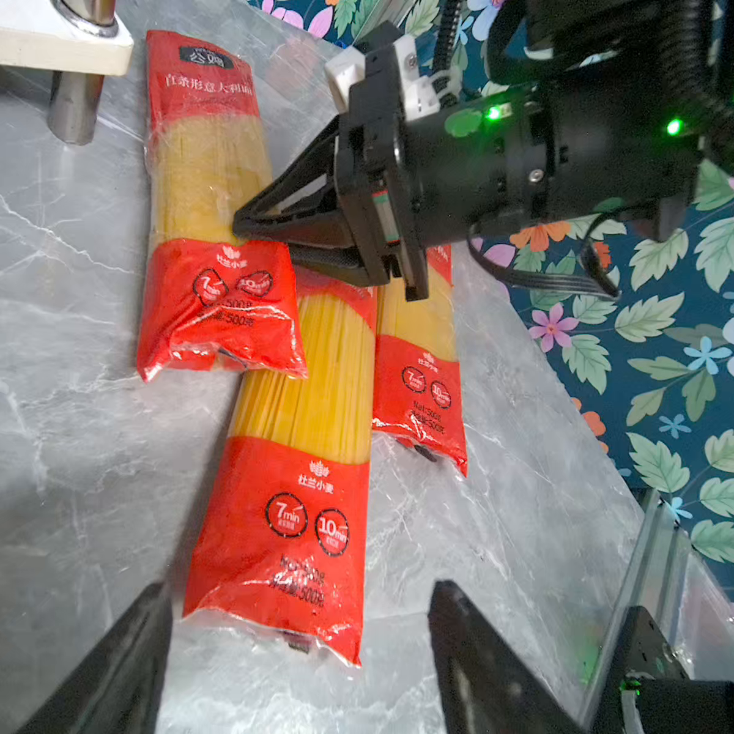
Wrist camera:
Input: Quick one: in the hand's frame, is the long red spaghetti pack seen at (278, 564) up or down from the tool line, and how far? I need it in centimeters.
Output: It's 6.4 centimeters down.
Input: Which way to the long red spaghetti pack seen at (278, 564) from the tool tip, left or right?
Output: Pretty sure it's left.
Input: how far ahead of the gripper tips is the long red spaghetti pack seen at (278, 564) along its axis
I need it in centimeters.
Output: 6.5 centimeters forward.
